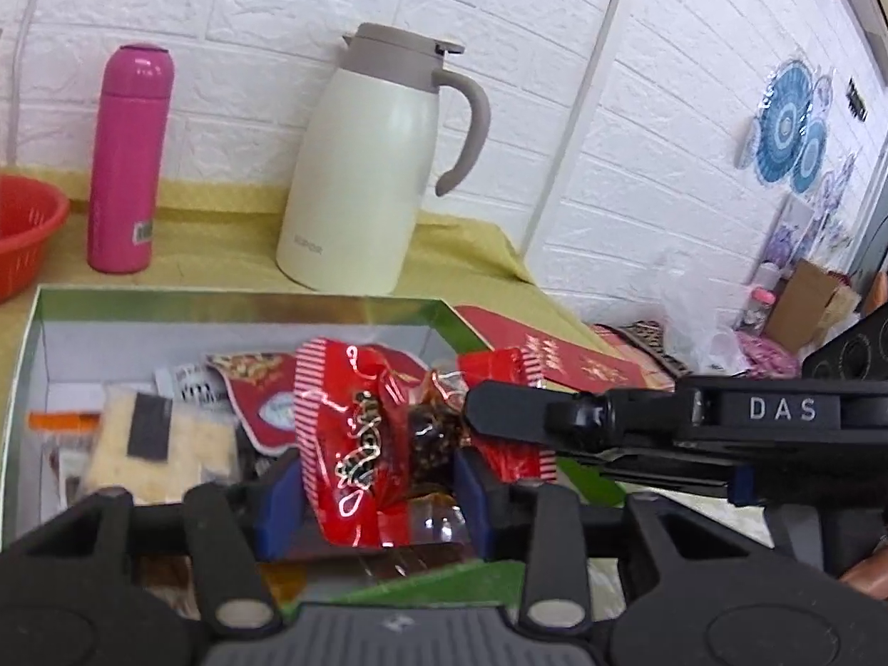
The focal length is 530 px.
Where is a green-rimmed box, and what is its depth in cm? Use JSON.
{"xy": [245, 302], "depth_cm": 31.6}
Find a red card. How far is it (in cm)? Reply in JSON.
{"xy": [565, 356], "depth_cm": 53.0}
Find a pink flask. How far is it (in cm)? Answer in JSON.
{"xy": [127, 160], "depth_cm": 38.1}
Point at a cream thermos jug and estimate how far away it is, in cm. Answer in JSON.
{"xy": [373, 163], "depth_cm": 45.9}
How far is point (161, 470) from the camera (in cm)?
18.2
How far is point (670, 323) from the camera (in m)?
0.90
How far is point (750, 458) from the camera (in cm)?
13.5
